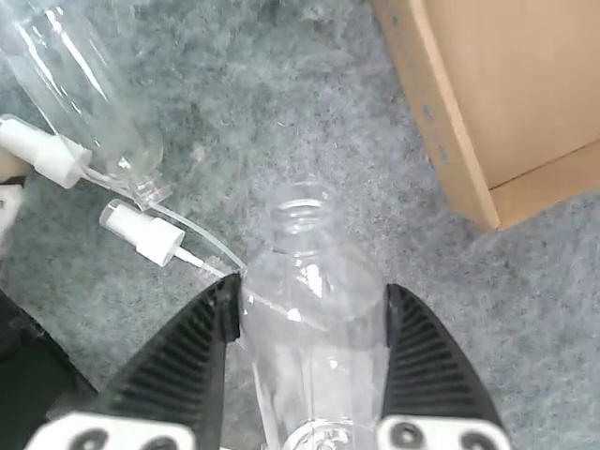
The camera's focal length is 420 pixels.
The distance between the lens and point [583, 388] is 29.2 centimetres.
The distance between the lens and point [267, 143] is 23.9 centimetres.
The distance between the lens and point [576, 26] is 23.9 centimetres.
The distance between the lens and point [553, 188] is 21.6 centimetres.
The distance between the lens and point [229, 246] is 24.8 centimetres.
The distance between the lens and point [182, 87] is 22.9 centimetres.
